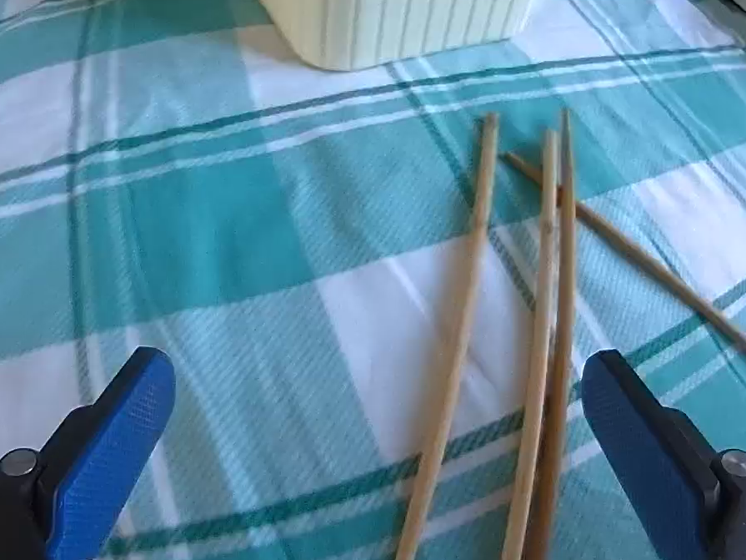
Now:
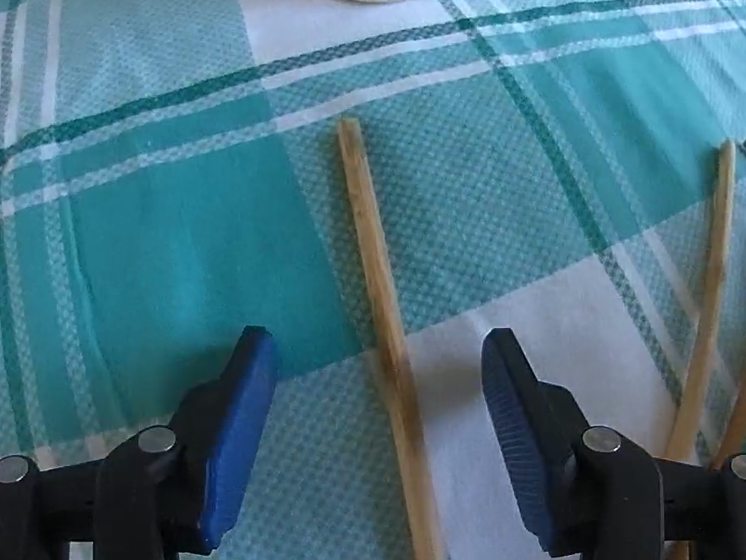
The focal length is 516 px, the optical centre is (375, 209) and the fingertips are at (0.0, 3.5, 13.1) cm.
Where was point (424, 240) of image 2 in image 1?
[359, 215]
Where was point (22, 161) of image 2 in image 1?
[91, 161]
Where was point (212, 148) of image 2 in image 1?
[226, 159]
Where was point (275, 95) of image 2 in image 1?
[268, 129]
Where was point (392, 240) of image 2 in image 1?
[338, 216]
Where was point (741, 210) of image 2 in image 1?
[616, 211]
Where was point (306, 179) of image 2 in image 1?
[286, 179]
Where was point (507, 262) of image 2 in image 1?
[415, 231]
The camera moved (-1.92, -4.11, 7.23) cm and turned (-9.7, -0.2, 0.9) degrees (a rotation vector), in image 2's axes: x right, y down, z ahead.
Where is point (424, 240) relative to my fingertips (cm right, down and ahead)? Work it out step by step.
Same point in image 1: (359, 215)
Lens distortion: small
Without the rotation = (359, 215) rotated by (9.7, 0.2, -0.9) degrees = (360, 127)
Disparity in y = 127 - 240 = -113 px
Pixels from centre = 127 - 209 = -82 px
Depth = (focal length * move down - pixels from centre * move ahead) / disparity = (516 * (-4.11) - (-82) * 7.23) / (-113) = (-2120.76 - (-592.86)) / (-113) = -1527.9 / (-113) = 13.5 cm
Right of the camera = (x - centre x) * depth / focal length = (424 - 375) * 13.5 / 516 = 1.3 cm
Down from the camera = (y - centre y) * depth / focal length = (240 - 209) * 13.5 / 516 = 0.8 cm
Offset = (right, down, depth) - fingertips = (1.3, 0.8, 13.5) - (0.0, 3.5, 13.1) = (1.3, -2.7, 0.4) cm
Between the fingers? no
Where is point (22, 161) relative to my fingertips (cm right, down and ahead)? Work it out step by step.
Same point in image 1: (91, 161)
Lens distortion: noticeable, but triangulation still works here
Without the rotation = (91, 161) rotated by (9.7, 0.2, -0.9) degrees = (83, 75)
Disparity in y = 75 - 161 = -86 px
Pixels from centre = 75 - 209 = -134 px
Depth = (focal length * move down - pixels from centre * move ahead) / disparity = (516 * (-4.11) - (-134) * 7.23) / (-86) = (-2120.76 - (-968.82)) / (-86) = -1151.94 / (-86) = 13.4 cm
Right of the camera: about -11.1 cm
Down from the camera: about -1.5 cm
Offset = (right, down, depth) - fingertips = (-11.1, -1.5, 13.4) - (0.0, 3.5, 13.1) = (-11.1, -5.0, 0.3) cm
Between the fingers? no
